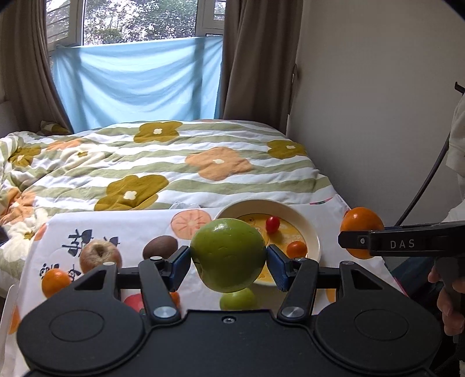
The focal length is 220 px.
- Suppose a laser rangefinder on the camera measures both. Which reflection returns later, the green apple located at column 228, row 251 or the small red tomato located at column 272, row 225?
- the small red tomato
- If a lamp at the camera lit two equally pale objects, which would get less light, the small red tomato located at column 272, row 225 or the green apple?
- the small red tomato
